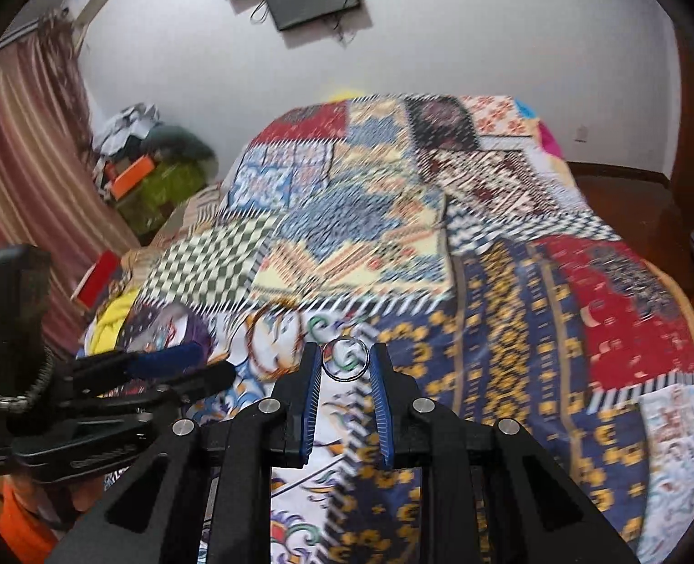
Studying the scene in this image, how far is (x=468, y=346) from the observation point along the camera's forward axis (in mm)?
167

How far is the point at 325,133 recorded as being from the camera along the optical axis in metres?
0.578

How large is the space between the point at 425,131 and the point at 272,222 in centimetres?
40.4

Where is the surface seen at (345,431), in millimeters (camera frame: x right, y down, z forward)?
(-1, 100, 170)

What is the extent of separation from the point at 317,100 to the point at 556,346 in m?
1.448

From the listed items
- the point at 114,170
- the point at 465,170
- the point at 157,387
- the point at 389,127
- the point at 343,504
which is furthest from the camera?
the point at 114,170

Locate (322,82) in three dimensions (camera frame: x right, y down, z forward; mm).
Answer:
(-114, -964, 1111)

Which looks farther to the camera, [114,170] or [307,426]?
[114,170]

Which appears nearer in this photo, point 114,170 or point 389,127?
point 389,127

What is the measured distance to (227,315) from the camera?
0.820 feet

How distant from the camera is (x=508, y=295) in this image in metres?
0.169

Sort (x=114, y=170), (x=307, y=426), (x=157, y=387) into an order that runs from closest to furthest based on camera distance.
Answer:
(x=307, y=426) → (x=157, y=387) → (x=114, y=170)

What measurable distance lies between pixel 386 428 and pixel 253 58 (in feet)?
5.120

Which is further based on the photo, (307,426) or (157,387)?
(157,387)

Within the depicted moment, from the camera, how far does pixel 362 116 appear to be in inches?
22.95

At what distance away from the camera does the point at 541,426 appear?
100mm

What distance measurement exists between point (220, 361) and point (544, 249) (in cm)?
24.3

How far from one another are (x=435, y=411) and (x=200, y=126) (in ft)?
5.922

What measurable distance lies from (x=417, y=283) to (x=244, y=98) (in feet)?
4.953

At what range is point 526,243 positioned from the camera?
0.197m

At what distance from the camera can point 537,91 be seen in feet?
2.936

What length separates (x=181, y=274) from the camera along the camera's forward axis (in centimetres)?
32.7

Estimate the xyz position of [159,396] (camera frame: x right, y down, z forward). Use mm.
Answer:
(-87, 53, 102)
